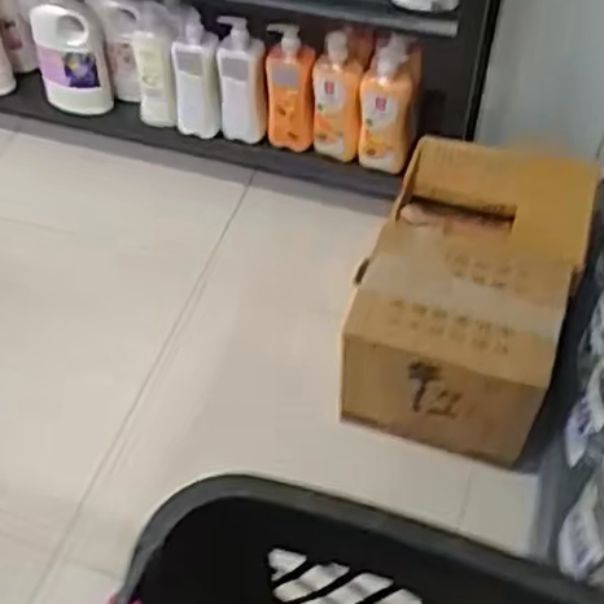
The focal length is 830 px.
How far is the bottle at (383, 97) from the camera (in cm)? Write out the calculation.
Endpoints: (392, 36), (389, 173)
Physical span ≈ 23.8 cm
Span in pixels = √((392 - 389)² + (173 - 36)²) = 137 px
Distance = focal length × physical span / span in pixels = 830 × 23.8 / 137 = 144.2 cm
